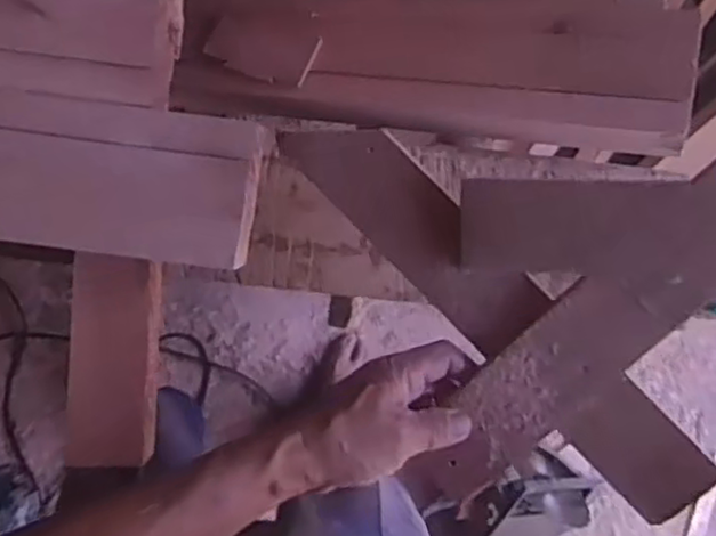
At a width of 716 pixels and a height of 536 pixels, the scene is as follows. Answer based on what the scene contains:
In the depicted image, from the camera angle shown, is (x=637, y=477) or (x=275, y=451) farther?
(x=637, y=477)

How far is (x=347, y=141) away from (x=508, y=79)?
190mm

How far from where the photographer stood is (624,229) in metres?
0.48

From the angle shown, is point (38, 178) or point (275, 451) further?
point (38, 178)

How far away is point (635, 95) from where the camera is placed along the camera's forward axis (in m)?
0.60

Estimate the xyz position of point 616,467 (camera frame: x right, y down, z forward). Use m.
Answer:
(0.170, 0.128, 0.529)

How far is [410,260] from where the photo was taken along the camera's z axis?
0.53 metres

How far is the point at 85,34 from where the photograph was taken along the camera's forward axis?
0.56 m

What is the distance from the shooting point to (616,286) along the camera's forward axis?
497 mm

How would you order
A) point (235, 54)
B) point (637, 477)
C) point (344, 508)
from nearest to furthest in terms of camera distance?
point (637, 477) < point (344, 508) < point (235, 54)

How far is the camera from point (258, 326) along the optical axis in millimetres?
1354

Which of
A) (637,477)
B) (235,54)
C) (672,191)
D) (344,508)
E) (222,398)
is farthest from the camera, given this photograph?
(222,398)

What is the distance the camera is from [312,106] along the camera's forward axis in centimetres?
69.8

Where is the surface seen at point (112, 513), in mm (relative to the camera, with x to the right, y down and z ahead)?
(-131, 128, 432)

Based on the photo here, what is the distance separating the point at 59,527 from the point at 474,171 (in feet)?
1.36

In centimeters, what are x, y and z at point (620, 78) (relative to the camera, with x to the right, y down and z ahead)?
(20.8, -15.2, 60.1)

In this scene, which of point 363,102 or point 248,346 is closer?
point 363,102

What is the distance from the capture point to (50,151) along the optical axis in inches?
22.21

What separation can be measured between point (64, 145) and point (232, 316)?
0.80m

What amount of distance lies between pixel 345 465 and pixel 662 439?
209mm

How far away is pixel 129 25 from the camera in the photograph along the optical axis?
1.839 ft

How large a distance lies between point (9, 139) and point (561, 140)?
429mm
